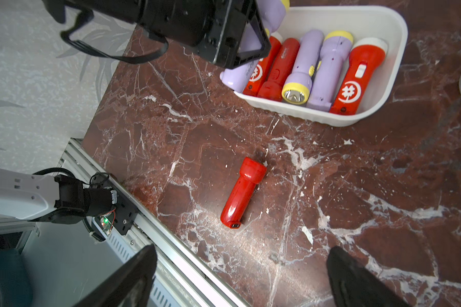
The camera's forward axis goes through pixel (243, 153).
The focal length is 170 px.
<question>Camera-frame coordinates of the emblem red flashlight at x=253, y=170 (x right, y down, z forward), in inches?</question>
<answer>(0.9, 1.0, 11.7)</answer>
